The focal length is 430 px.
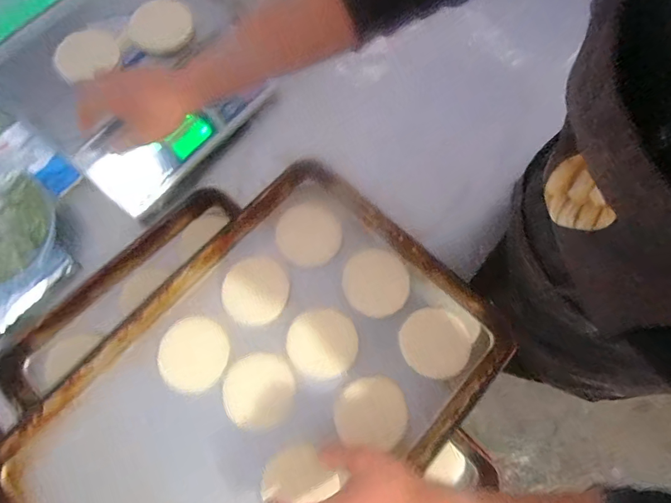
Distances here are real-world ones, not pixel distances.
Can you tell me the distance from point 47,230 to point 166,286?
0.233m

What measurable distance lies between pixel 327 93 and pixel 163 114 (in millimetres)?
330

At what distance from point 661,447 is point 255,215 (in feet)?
4.543

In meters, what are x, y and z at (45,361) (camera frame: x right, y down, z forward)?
(-0.418, 0.159, 0.619)

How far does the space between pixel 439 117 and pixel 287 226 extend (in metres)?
0.409

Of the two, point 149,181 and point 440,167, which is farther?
point 440,167

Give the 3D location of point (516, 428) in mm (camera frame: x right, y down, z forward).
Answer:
(585, 573, 1388)

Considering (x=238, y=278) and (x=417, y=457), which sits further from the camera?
(x=238, y=278)

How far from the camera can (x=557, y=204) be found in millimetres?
368

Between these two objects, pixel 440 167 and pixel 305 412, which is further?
pixel 440 167

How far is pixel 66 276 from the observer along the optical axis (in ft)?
2.134

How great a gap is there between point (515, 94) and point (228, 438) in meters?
0.767

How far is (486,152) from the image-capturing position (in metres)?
0.835

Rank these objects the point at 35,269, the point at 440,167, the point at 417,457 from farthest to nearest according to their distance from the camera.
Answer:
1. the point at 440,167
2. the point at 35,269
3. the point at 417,457

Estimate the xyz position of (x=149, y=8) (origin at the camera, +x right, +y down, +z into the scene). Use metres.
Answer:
(-0.290, -0.379, 0.667)

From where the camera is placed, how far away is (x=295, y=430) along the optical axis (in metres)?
0.555

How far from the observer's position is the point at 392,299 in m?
0.610

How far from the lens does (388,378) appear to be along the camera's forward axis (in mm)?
572

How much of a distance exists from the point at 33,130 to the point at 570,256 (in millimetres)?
773

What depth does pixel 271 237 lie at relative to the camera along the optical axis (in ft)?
2.011

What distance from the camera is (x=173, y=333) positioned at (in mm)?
574

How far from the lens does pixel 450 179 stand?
84.1 cm

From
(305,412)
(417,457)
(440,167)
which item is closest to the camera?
(417,457)
